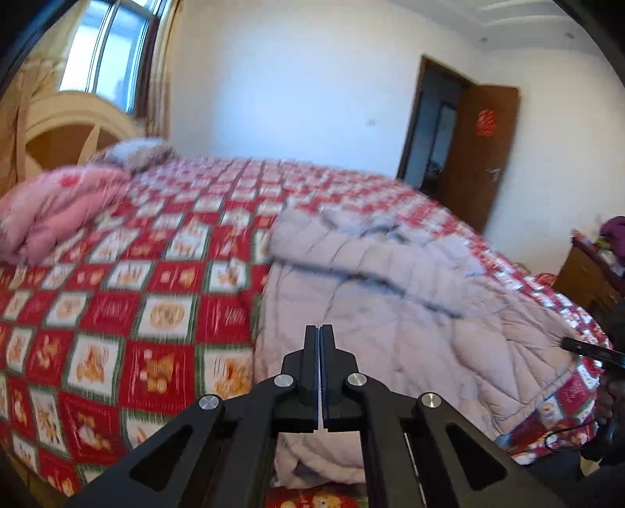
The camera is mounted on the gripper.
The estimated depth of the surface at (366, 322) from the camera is 0.300 m.
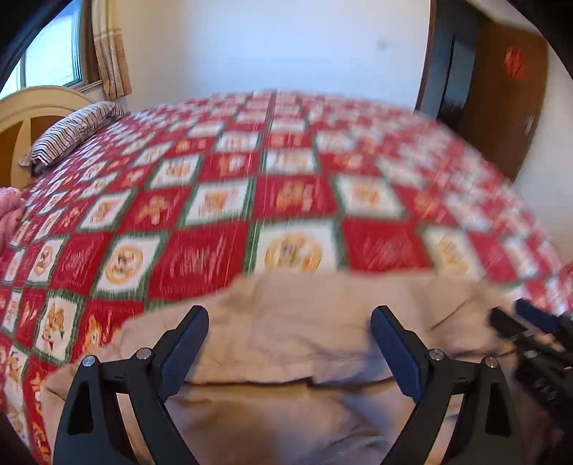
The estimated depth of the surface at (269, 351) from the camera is 0.112 m.
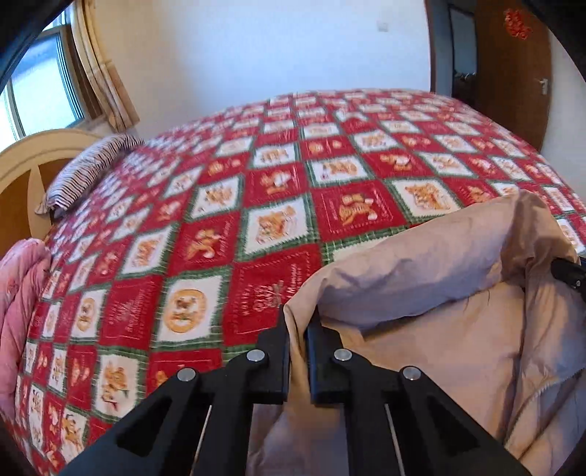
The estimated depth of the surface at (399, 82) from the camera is 1.318 m.
